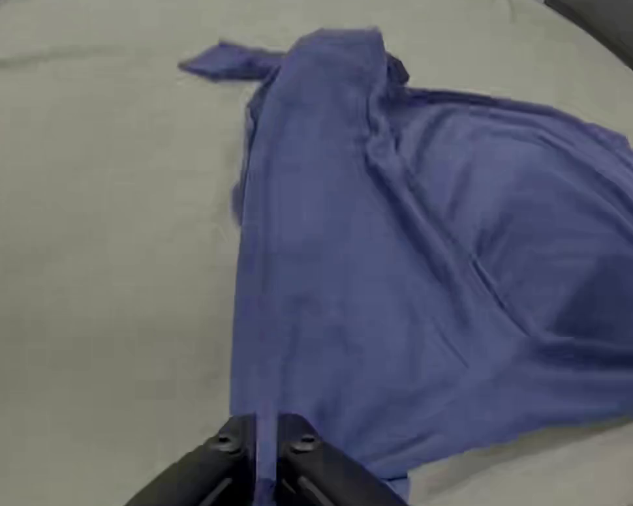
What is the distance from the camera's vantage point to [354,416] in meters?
0.165

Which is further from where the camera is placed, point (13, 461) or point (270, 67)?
point (270, 67)

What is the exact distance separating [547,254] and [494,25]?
0.650m

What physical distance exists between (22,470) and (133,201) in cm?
19.3

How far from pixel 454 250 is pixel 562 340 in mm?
92

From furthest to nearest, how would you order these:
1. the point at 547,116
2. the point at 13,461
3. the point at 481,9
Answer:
the point at 481,9 > the point at 547,116 > the point at 13,461

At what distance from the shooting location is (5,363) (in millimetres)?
162

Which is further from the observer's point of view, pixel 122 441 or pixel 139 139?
pixel 139 139

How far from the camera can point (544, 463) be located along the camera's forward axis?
17.6cm

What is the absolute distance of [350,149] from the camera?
250mm

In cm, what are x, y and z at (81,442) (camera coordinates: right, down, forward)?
(-11.9, 10.1, 15.1)

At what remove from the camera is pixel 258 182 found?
9.30 inches

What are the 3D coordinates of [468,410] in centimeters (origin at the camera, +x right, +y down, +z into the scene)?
(8.0, 7.9, 17.2)

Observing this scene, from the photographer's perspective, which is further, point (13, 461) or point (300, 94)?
point (300, 94)

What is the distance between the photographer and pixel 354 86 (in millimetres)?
281

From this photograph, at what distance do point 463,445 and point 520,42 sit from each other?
2.446 feet

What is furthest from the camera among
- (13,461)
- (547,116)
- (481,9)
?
(481,9)

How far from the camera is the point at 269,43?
415 millimetres

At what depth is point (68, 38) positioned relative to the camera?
0.407m

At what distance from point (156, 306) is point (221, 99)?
21.7 cm

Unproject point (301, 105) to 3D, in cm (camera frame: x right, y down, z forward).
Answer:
(-0.9, -10.8, 25.7)

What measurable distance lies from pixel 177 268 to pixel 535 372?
0.224m

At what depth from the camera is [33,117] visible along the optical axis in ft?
0.957
